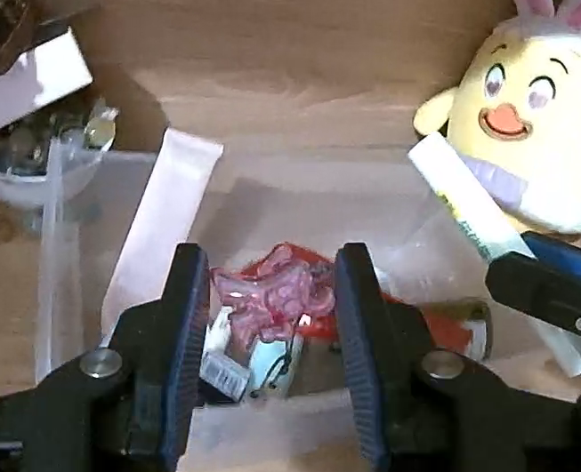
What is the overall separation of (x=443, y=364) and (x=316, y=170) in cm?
25.6

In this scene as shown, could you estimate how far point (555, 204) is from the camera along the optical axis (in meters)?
0.368

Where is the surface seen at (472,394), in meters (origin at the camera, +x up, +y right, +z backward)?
(-0.025, 0.027, -0.078)

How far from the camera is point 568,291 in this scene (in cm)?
16.0

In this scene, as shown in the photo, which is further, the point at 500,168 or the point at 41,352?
the point at 500,168

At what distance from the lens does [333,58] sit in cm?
42.5

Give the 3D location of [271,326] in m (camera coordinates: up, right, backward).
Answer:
(-0.050, -0.010, -0.298)

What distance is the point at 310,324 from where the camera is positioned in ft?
0.945

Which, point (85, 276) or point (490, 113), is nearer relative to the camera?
point (85, 276)

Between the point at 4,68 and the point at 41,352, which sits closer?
the point at 41,352

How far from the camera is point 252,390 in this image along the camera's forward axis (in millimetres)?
279

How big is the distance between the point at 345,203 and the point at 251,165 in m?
0.078

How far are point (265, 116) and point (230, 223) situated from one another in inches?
5.22

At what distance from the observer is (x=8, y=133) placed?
291 millimetres

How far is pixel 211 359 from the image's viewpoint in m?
0.269

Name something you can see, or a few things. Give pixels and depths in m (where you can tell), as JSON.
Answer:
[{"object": "pink charm", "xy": [275, 300], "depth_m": 0.297}, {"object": "clear plastic bin", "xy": [51, 260]}, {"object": "small bowl", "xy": [26, 163], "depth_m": 0.287}, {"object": "yellow plush chick", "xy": [533, 118], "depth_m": 0.375}, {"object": "tube", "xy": [462, 203], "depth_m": 0.188}]

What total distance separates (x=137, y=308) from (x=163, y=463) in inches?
1.39

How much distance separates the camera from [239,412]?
201mm
